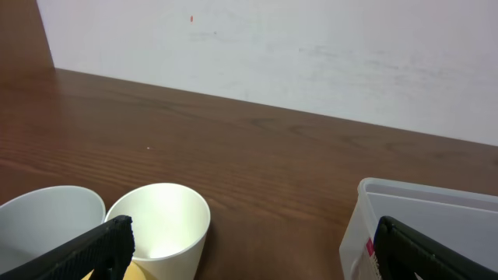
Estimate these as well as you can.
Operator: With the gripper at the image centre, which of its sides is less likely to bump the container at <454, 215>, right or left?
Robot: left
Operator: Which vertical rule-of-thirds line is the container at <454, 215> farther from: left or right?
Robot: left
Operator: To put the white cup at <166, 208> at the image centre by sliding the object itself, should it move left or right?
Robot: right
